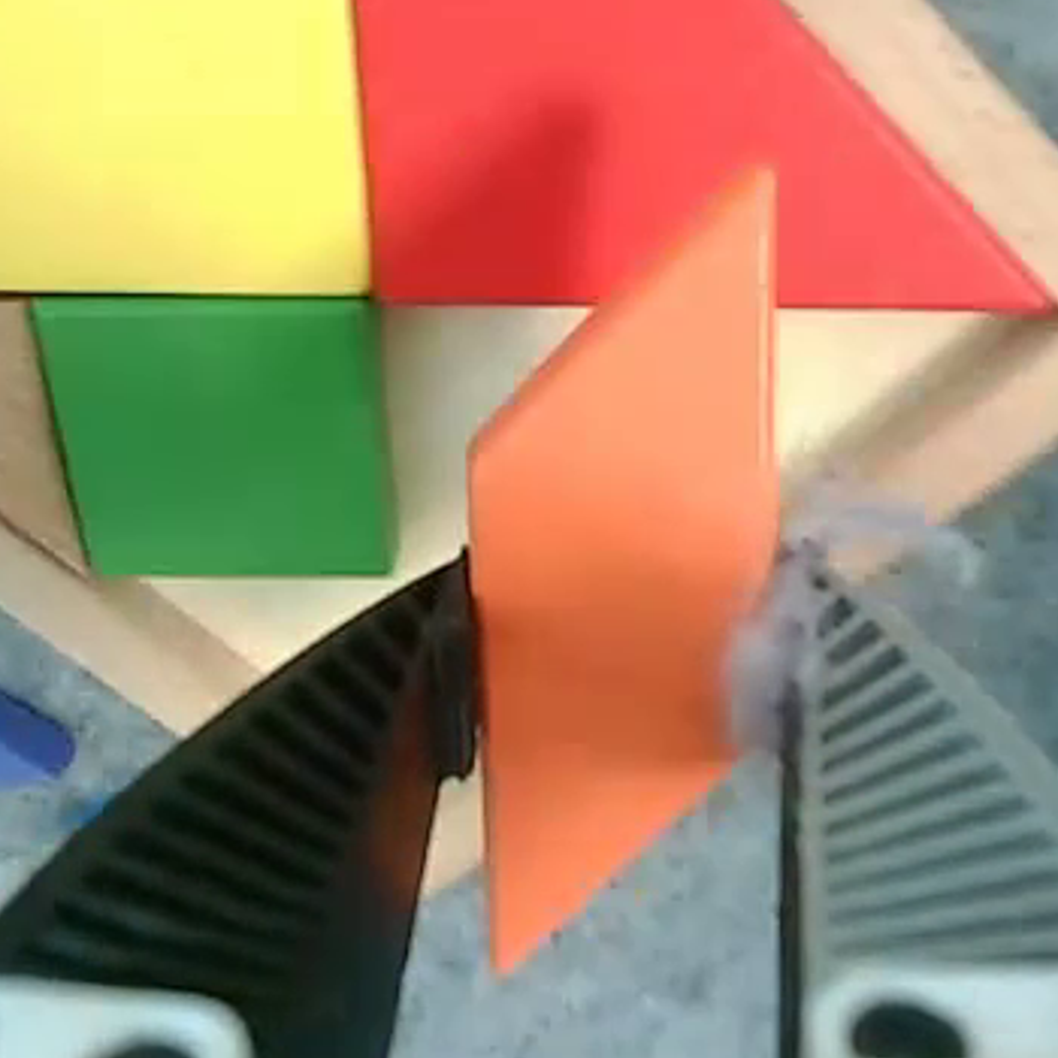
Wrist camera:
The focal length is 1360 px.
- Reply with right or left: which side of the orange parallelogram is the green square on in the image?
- left
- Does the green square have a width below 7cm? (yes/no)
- yes
